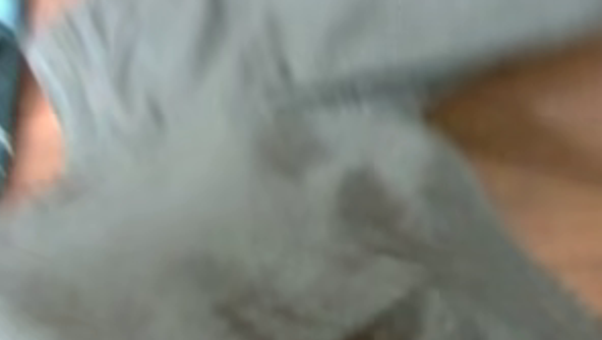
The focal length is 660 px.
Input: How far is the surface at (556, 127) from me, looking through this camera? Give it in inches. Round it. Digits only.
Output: 15
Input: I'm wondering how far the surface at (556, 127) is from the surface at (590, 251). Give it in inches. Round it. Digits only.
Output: 3
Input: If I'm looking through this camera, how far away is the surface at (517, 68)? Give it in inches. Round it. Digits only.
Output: 16
